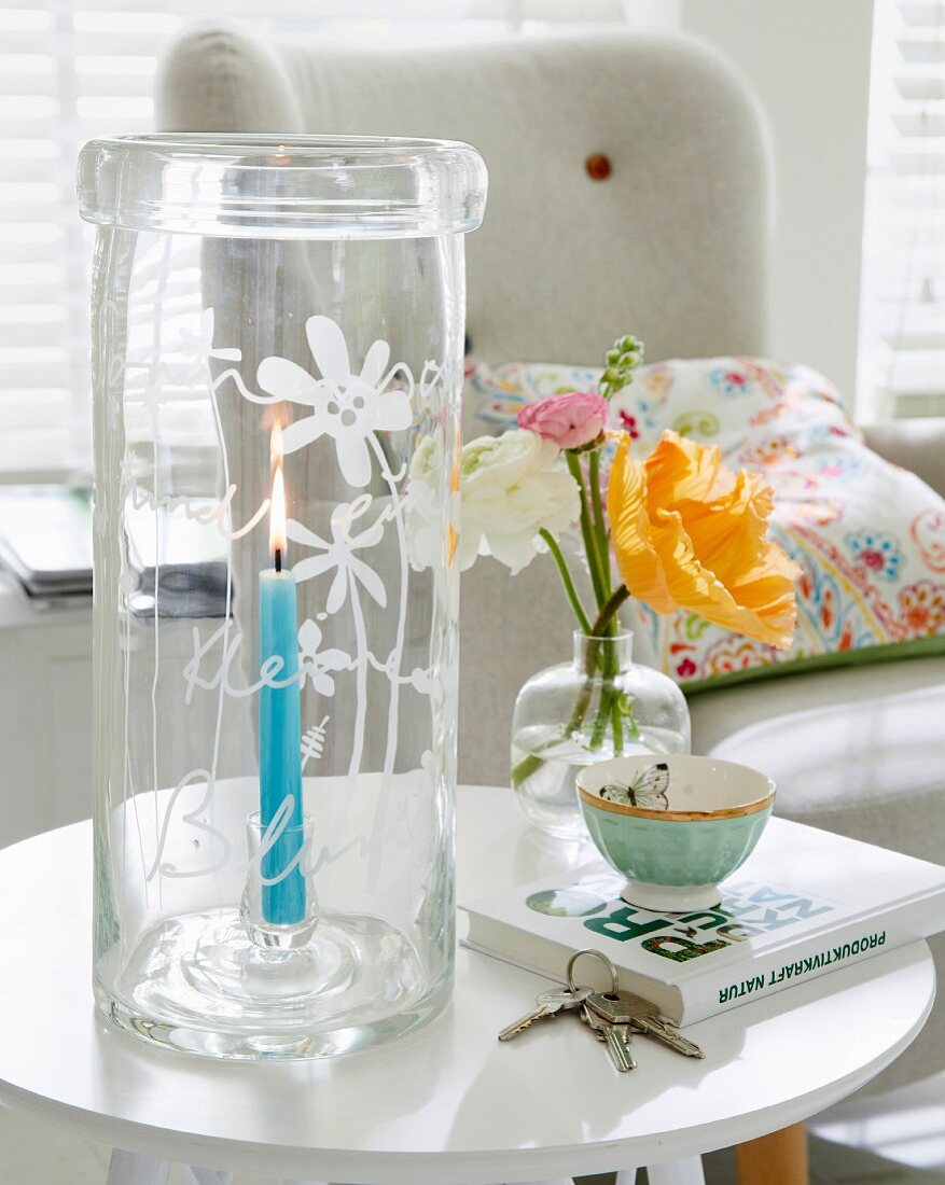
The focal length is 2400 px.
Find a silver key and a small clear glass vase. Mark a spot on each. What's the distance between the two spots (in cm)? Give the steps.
Silver key: at (641, 1019), depth ~ 120.6 cm
Small clear glass vase: at (589, 726), depth ~ 152.5 cm
Gap in the image plane ~ 12.9 cm
Depth gap = 152.5 - 120.6 = 31.9 cm
Straight-line distance = sqrt(gap in the image plane**2 + depth gap**2) = sqrt(12.9**2 + 31.9**2) = 34.4 cm
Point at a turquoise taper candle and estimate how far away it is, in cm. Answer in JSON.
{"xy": [281, 727], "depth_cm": 117.2}
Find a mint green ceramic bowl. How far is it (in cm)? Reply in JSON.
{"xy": [675, 825], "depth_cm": 128.6}
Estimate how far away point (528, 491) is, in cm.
147.1
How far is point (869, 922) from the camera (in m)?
1.30
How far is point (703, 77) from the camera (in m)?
2.75
